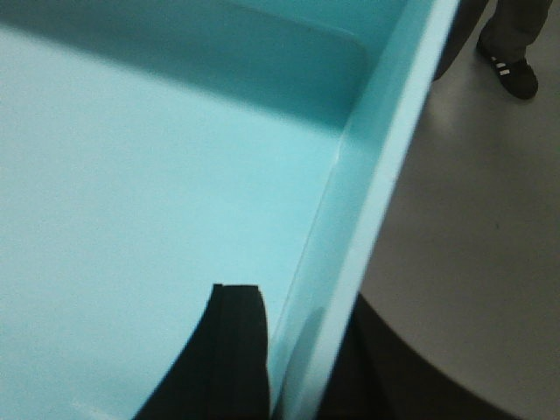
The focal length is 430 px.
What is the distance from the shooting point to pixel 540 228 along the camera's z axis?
4.037ft

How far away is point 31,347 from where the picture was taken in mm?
192

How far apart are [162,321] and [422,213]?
1091mm

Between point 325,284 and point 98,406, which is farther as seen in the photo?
point 98,406

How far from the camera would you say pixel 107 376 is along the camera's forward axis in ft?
0.620

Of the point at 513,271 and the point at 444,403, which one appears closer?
the point at 444,403

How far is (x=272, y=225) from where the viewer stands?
201 mm

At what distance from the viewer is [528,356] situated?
46.82 inches

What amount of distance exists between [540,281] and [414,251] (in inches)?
14.11

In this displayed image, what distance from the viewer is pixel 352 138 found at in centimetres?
18.7

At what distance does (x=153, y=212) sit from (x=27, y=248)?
0.185 ft

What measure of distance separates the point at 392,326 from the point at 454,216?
1.119ft

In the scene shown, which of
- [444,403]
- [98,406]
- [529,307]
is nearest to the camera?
[444,403]

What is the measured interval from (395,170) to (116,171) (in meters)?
0.132

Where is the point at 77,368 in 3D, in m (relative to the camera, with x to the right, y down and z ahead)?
(-0.086, 0.074, 0.187)

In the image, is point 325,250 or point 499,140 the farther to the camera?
point 499,140

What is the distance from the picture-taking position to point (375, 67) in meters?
0.198

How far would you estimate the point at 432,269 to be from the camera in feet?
3.954

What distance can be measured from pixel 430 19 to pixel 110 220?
0.149m

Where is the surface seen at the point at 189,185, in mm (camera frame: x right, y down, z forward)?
(-40, -4, 195)

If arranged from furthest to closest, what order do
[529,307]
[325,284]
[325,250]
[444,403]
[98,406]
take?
[529,307]
[98,406]
[325,250]
[325,284]
[444,403]

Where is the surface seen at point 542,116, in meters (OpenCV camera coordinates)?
(0.773, -0.230, 1.292)

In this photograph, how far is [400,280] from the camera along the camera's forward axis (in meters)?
1.192
